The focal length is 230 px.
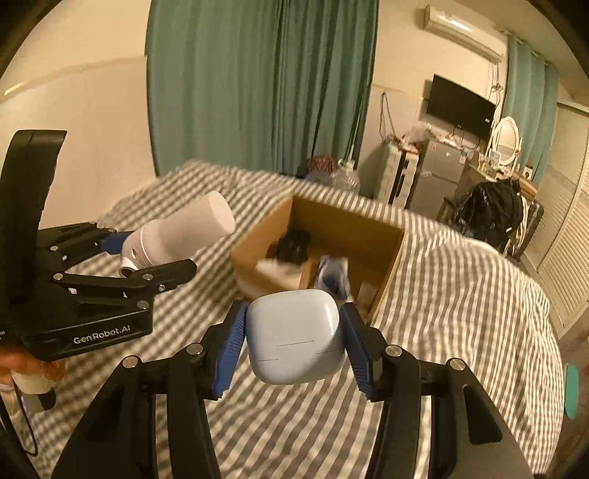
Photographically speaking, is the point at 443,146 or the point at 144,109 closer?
the point at 144,109

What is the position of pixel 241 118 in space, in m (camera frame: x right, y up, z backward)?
(-0.382, 0.941, -1.450)

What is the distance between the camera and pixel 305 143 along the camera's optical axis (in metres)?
2.19

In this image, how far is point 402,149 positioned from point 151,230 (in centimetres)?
186.2

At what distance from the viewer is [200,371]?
0.07 meters

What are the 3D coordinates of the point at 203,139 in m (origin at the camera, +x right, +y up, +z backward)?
(-0.520, 0.618, -1.144)

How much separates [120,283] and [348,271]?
378mm

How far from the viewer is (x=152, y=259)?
132mm

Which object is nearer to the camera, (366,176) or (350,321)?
(350,321)

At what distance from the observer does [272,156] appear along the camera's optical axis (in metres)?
2.25

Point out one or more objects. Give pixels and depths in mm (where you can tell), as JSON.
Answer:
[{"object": "grey-and-white striped cover", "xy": [460, 313], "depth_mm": 299}, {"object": "box", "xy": [390, 265]}, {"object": "pale blue earbud case", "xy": [295, 335], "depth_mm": 94}]

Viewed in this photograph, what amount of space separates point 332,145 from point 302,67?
0.89 m

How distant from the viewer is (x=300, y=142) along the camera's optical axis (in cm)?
217.9

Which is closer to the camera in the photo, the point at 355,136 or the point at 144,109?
the point at 144,109

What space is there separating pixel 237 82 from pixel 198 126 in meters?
0.49

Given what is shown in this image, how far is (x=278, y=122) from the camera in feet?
6.59

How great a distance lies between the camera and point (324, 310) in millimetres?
100

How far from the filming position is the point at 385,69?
4.836 feet
